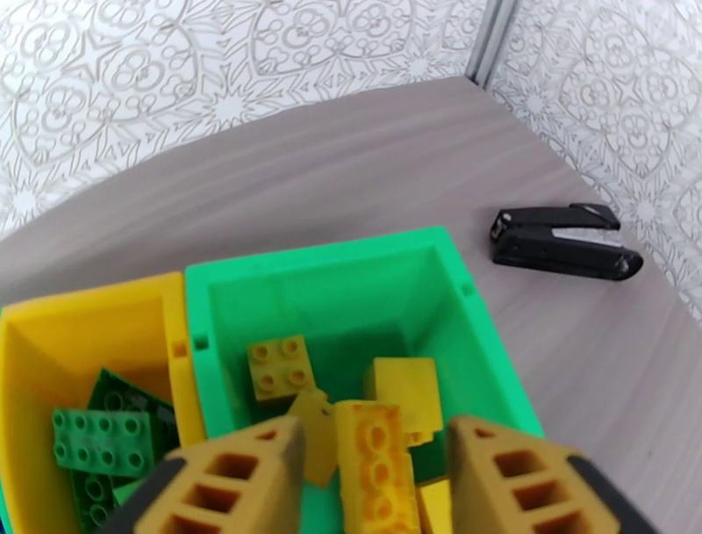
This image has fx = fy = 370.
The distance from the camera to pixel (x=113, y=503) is 11.2 centimetres.
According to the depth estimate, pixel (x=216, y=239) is 24.2 centimetres from the camera.
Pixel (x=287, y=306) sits 16.9 centimetres from the camera.
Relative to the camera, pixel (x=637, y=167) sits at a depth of 33.8 centimetres.
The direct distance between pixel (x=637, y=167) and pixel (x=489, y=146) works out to 20.3 centimetres.
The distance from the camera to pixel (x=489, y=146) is 34.9 centimetres.
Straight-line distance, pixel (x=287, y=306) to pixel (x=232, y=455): 10.2 centimetres.
